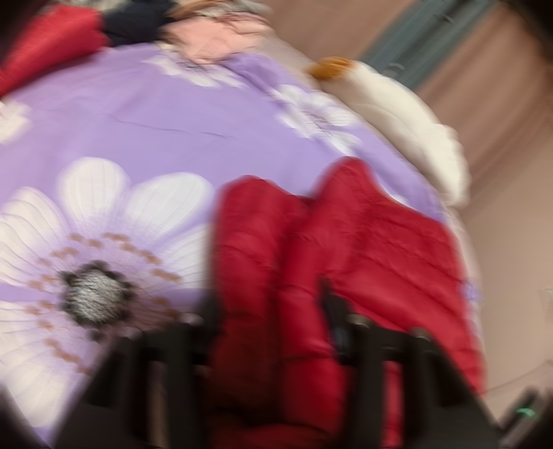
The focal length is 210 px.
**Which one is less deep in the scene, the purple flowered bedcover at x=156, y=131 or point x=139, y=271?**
Point x=139, y=271

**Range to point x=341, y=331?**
7.2 centimetres

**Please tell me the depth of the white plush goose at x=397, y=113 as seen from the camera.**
43.6 centimetres

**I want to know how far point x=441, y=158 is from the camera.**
43.5 centimetres

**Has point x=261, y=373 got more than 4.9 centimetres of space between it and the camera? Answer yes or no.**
Yes

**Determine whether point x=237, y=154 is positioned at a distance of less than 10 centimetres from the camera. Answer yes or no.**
No

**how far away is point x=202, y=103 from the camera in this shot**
26.0 centimetres

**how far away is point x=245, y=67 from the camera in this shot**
41.6 centimetres

